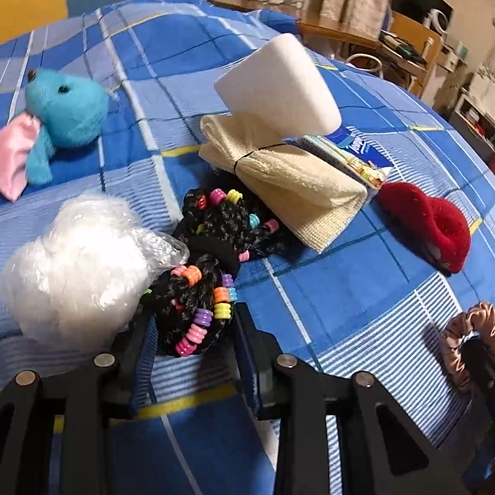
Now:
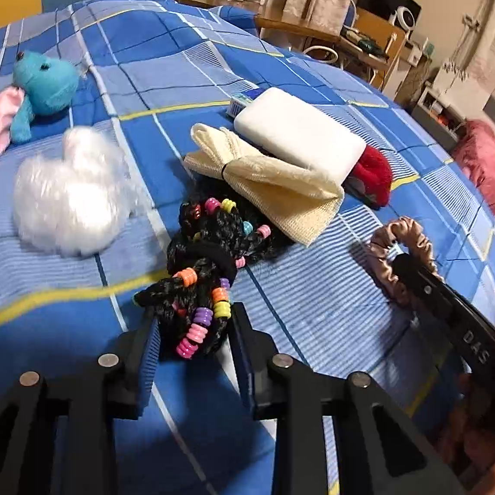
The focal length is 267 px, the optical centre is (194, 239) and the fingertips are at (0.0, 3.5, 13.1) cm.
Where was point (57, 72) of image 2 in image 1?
[80, 97]
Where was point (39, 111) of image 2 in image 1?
[61, 144]
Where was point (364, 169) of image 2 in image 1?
[442, 236]
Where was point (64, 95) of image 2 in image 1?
[90, 127]
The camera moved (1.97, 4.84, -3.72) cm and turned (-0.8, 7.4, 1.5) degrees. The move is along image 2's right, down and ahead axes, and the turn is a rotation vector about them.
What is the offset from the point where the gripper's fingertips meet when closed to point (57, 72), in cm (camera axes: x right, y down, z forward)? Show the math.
In image 1: (80, 97)
Lens distortion: too large to triangulate
Estimated depth ≈ 18.4 cm
Right of the camera ≈ -12.4 cm
Down from the camera ≈ -15.2 cm
Offset = (right, down, depth) - fingertips = (-12.4, -15.2, 18.4) - (0.0, 3.5, 13.1) = (-12.4, -18.7, 5.3) cm
Between the fingers? no
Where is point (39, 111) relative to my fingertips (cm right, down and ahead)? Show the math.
In image 1: (61, 144)
Lens distortion: too large to triangulate
Estimated depth ≈ 19.4 cm
Right of the camera ≈ -14.2 cm
Down from the camera ≈ -11.8 cm
Offset = (right, down, depth) - fingertips = (-14.2, -11.8, 19.4) - (0.0, 3.5, 13.1) = (-14.2, -15.3, 6.3) cm
Between the fingers? no
